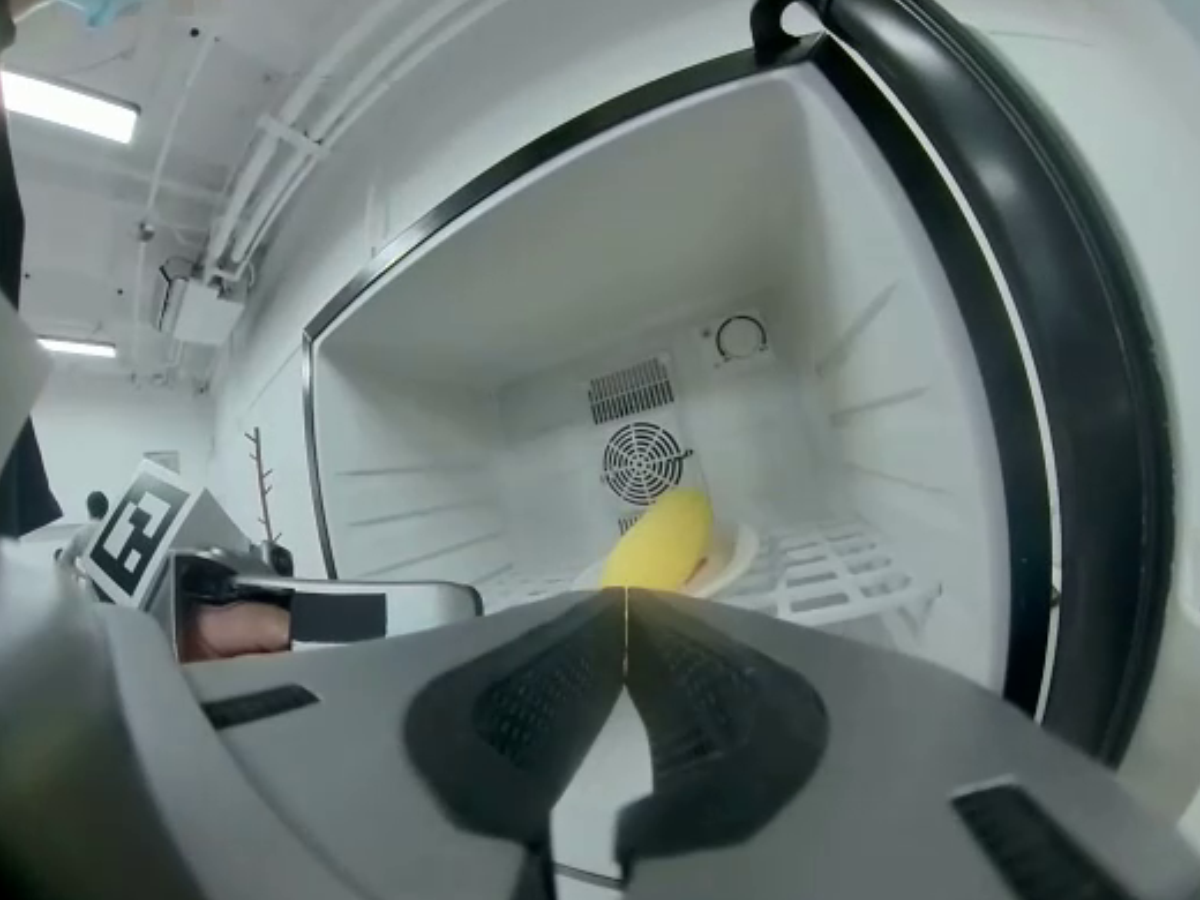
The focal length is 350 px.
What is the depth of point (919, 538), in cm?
13.7
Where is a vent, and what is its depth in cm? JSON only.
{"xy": [631, 391], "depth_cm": 34.9}
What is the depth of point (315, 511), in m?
0.206
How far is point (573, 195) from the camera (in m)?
0.162
